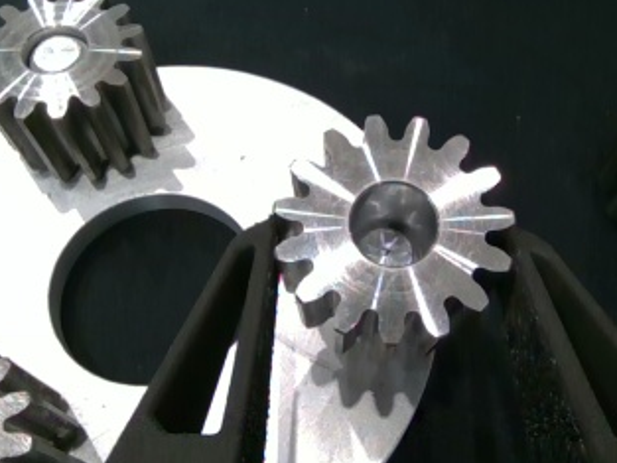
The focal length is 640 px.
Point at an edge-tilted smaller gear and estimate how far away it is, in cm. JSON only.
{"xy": [383, 253], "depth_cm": 11.3}
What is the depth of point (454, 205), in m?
0.11
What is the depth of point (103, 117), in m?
0.14
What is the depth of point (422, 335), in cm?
11.2
